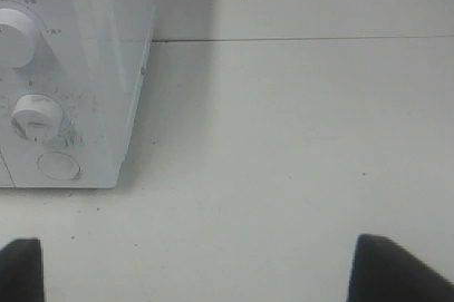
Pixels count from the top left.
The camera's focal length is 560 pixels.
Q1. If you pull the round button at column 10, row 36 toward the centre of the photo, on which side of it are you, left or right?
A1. Right.

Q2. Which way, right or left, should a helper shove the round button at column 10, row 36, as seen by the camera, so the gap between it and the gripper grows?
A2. Left.

